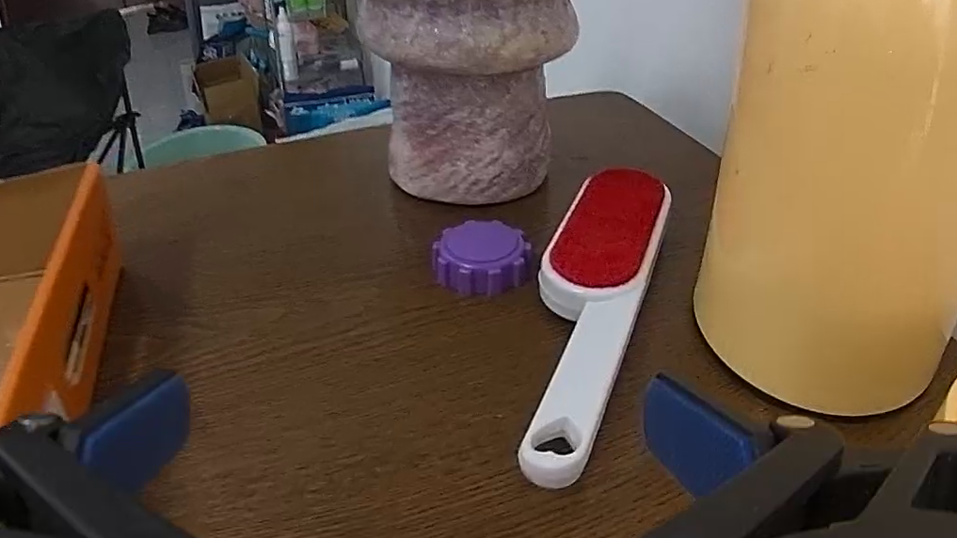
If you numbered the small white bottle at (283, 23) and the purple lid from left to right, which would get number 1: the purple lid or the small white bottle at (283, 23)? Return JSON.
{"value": "the small white bottle"}

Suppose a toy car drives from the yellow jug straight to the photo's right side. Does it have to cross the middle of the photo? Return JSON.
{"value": "no"}

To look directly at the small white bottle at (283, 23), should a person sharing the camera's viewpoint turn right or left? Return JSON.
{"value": "left"}

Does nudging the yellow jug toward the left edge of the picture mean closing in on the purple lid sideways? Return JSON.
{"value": "yes"}

